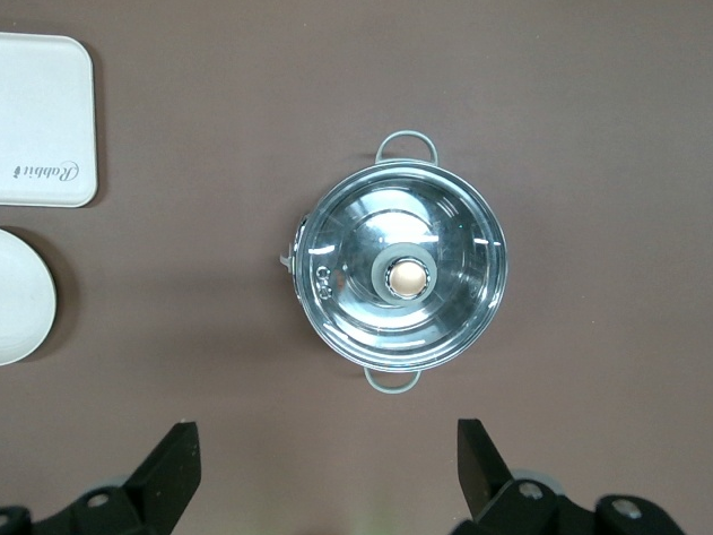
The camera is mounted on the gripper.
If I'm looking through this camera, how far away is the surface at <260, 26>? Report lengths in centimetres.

I'd say 58.0 centimetres.

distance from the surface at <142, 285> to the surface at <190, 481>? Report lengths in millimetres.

Roughly 545 millimetres in a straight line.

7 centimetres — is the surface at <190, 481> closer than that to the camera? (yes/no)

No.

